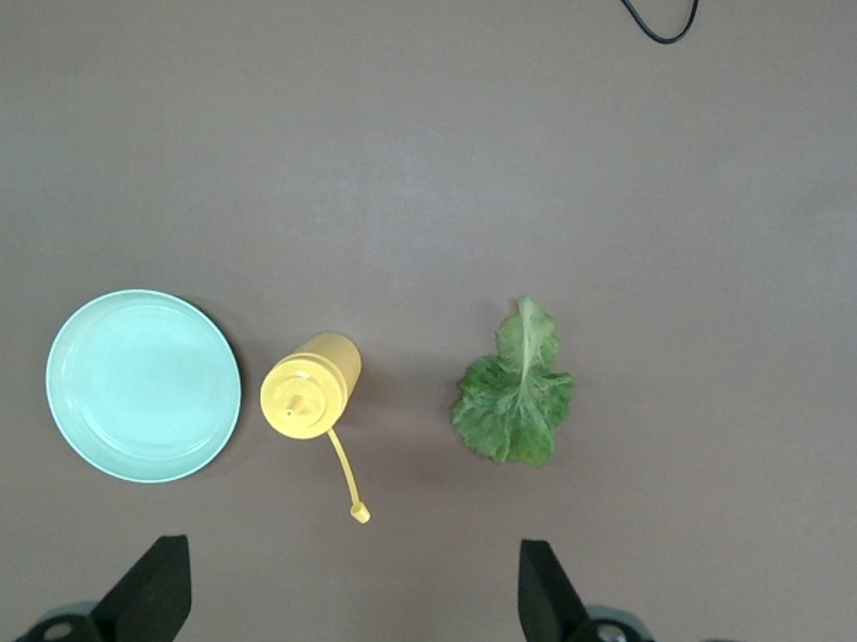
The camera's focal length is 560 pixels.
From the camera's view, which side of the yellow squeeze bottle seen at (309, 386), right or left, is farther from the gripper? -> Left.
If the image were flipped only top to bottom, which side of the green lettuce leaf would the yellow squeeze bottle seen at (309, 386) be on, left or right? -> Left.
